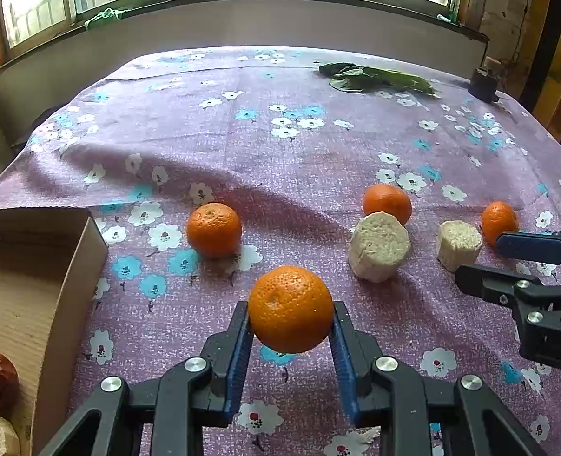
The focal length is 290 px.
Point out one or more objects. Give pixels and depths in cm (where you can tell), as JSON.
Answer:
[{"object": "purple flowered tablecloth", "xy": [292, 144], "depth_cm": 25.9}, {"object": "cardboard box", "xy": [13, 274]}, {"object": "orange tangerine", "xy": [290, 308], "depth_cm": 10.2}]

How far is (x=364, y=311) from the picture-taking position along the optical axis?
15.2cm

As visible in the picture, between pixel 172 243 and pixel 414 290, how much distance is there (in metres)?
0.158

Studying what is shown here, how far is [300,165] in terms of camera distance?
0.783 ft

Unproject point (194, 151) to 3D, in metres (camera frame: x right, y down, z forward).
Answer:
(-0.080, -0.072, 0.252)

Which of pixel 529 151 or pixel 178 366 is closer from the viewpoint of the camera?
pixel 178 366

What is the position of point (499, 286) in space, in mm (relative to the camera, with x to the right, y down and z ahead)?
(114, 30, 114)

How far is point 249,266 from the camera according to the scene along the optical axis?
0.171 m

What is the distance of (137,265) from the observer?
0.563ft

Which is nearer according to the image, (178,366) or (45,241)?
(178,366)

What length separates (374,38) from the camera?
0.951m

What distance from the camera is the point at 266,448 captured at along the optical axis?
10.4 centimetres

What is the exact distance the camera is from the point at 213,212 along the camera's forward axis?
0.547ft

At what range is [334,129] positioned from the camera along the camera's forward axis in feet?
0.925

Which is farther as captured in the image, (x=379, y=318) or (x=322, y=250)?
(x=322, y=250)

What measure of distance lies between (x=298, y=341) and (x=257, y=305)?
21mm

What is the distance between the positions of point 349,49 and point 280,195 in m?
1.126

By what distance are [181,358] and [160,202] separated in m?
0.121
